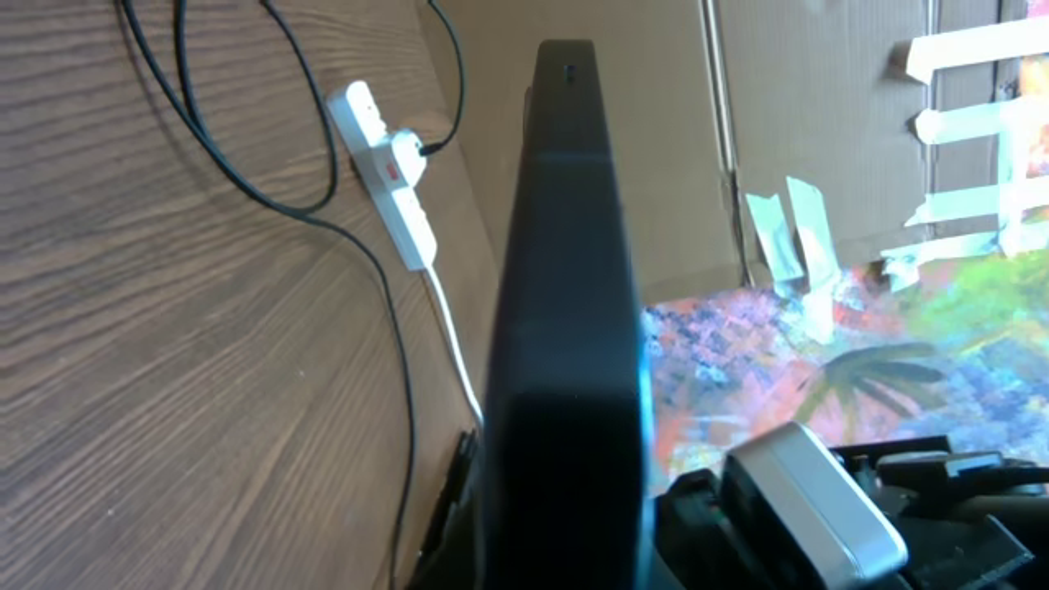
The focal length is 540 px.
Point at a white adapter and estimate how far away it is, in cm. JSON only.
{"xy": [390, 164], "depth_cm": 52.6}
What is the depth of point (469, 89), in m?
0.898
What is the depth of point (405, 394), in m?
0.545
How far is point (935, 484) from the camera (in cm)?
23.9
